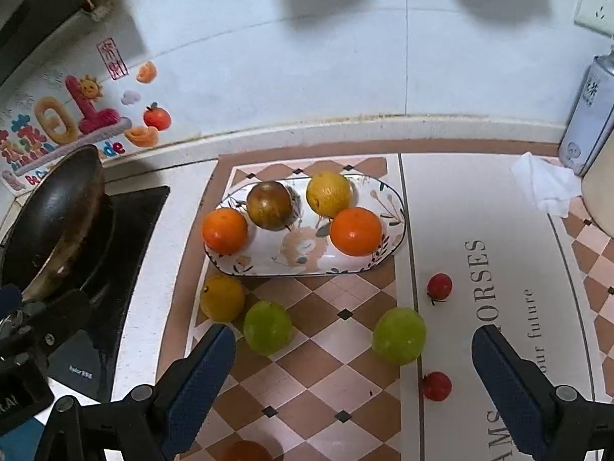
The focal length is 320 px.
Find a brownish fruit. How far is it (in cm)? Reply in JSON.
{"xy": [268, 201], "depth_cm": 38.4}
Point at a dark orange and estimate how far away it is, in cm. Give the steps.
Location: (355, 231)
Edge pixels: (329, 232), (381, 232)
Size in the image = 381 - 329 = 52 px
Actual size: about 6.0 cm
Distance from the camera = focal length * actual size / size in the image = 320 * 6.0 / 52 = 36.9 cm
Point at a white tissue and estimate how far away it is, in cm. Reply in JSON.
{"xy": [549, 186], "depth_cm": 42.0}
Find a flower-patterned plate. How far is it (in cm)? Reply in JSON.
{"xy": [299, 249], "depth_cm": 40.4}
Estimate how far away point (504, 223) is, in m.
0.407
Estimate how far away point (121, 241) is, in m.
0.450
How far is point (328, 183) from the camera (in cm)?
38.4
